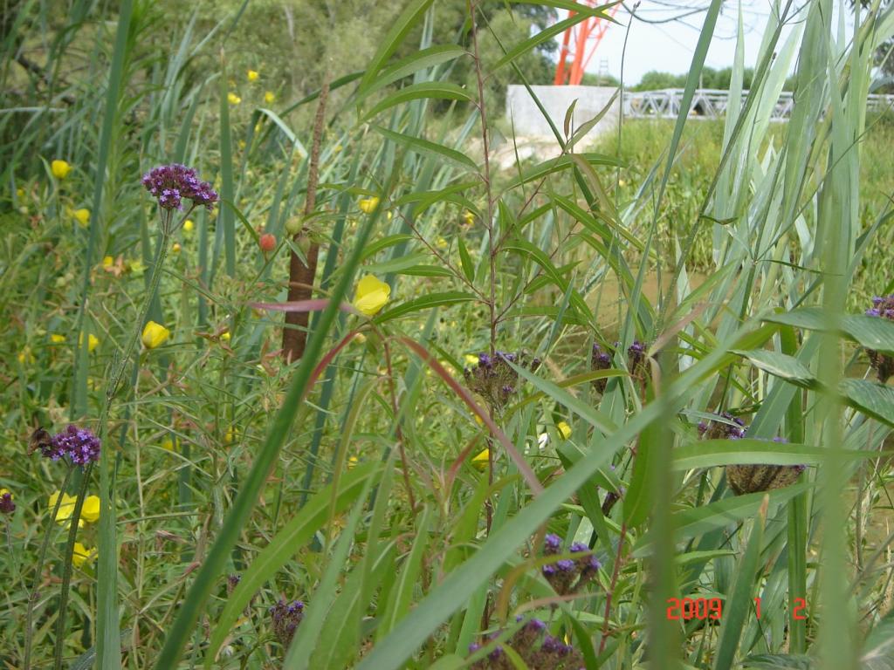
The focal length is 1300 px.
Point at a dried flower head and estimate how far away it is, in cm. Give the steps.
Position in the image: (761, 476)
Edges: (727, 481), (806, 468)
Size in the image = sqrt((806 - 727)^2 + (481 - 468)^2) = 80 px
Physical size ≈ 5.7 cm
Distance = focal length * physical size / size in the image = 1300 * 5.7 / 80 = 92.6 cm
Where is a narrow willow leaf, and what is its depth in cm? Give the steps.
Position in the image: (420, 95)
Edges: (363, 117), (464, 88)
Size in the image = sqrt((464 - 363)^2 + (117 - 88)^2) = 105 px
Physical size ≈ 8.0 cm
Distance = focal length * physical size / size in the image = 1300 * 8.0 / 105 = 99.0 cm
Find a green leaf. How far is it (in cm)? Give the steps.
Position in the image: (560, 167)
Edges: (504, 189), (616, 158)
Size in the image = sqrt((616 - 504)^2 + (189 - 158)^2) = 116 px
Physical size ≈ 9.3 cm
Distance = focal length * physical size / size in the image = 1300 * 9.3 / 116 = 104.2 cm
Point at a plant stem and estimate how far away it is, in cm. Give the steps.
Position in the image: (296, 263)
Edges: (291, 360), (326, 76)
Size in the image = sqrt((326 - 291)^2 + (360 - 76)^2) = 286 px
Physical size ≈ 27.8 cm
Distance = focal length * physical size / size in the image = 1300 * 27.8 / 286 = 126.4 cm
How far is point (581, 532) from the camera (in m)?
1.042
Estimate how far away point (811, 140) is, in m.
1.079
